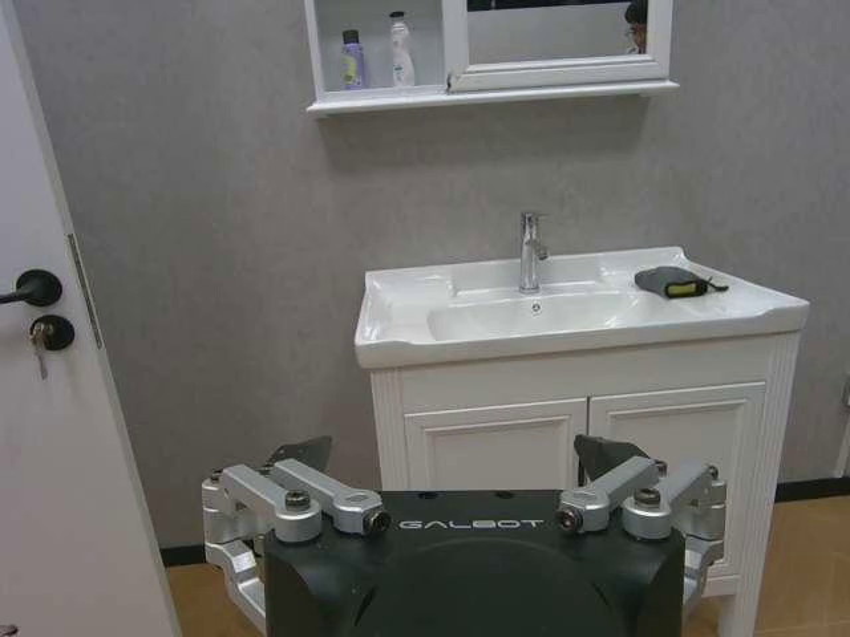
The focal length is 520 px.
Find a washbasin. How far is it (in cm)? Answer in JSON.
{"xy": [461, 311], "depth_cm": 121.9}
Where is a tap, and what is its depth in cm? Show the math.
Pixel: (533, 251)
Edges: (533, 292), (535, 213)
Size in the image = √((535 − 533)² + (292 − 213)²) = 79 px
Real size ≈ 19.2 cm
Depth = focal length × real size ÷ size in the image = 520 × 19.2 ÷ 79 = 126.4 cm
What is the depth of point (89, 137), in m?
1.180
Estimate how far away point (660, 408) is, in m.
0.947
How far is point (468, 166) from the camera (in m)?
1.242
